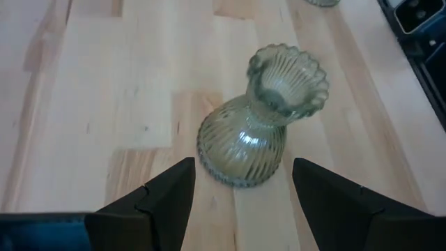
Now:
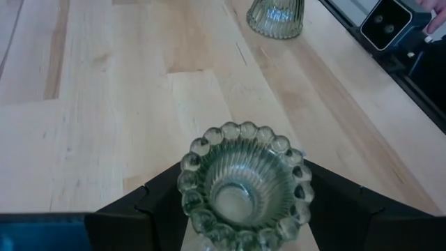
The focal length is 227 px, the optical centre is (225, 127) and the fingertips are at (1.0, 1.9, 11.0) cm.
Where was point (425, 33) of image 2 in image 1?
out of view
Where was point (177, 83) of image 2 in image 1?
[221, 25]
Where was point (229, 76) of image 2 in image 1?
[266, 29]
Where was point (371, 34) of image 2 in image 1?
[402, 17]
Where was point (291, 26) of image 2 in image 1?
out of view
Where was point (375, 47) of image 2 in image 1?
[403, 29]
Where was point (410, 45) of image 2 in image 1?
[435, 34]
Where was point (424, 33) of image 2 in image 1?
out of view
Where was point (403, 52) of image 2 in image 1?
[427, 39]
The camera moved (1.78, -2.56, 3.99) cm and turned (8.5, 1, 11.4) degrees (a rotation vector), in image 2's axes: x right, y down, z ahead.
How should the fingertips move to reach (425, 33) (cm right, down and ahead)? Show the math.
Match in image 1: out of view, so can't triangulate
Depth by eye ≈ 22.6 cm
Right of the camera ≈ 20.3 cm
Down from the camera ≈ -9.6 cm
From the fingertips = (right, down, depth) - fingertips = (20.3, -9.6, 22.6) - (1.0, 1.9, 11.0) = (19.3, -11.5, 11.6) cm
If I closed now, would that point be between the fingertips? no
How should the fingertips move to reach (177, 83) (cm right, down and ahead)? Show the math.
Match in image 1: (221, 25)
Lens distortion: small
Without the rotation = (221, 25) rotated by (-8.5, -1, -11.4) degrees = (202, 66)
Parallax in x = 202 - 177 = 25 px
Pixels from centre = 202 - 225 = -23 px
Depth = (focal length × move right - pixels from centre × move ahead) / parallax = (227 × 1.78 - (-23) × 3.99) / 25 = (404.06 - (-91.77)) / 25 = 495.83 / 25 = 19.8 cm
Right of the camera = (x - centre x) × depth / focal length = (177 - 225) × 19.8 / 227 = -4.2 cm
Down from the camera = (y - centre y) × depth / focal length = (83 - 127) × 19.8 / 227 = -3.8 cm
From the fingertips = (right, down, depth) - fingertips = (-4.2, -3.8, 19.8) - (1.0, 1.9, 11.0) = (-5.2, -5.7, 8.8) cm
If I closed now, would that point be between the fingertips? no
